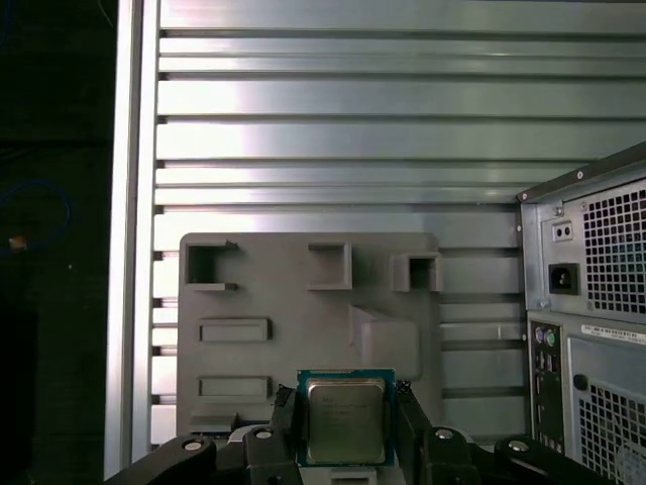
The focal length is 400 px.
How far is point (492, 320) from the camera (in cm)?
34.5
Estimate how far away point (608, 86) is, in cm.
36.5
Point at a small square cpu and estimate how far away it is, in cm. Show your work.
Pixel: (348, 403)
Endpoints: (346, 371), (346, 465)
Span in pixels = 465 − 371 = 94 px
Actual span ≈ 3.4 cm
Distance = focal length × actual span ÷ span in pixels = 400 × 3.4 ÷ 94 = 14.5 cm
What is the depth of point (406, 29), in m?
0.362
